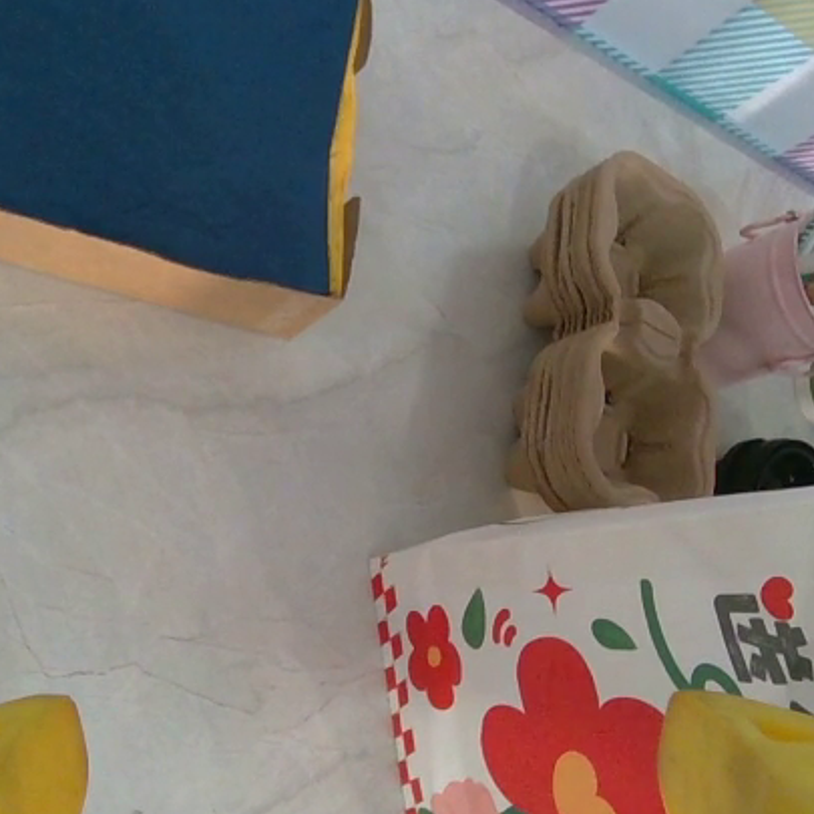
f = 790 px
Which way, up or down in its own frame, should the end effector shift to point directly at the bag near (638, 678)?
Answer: down
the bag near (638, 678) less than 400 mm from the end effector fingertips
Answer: yes
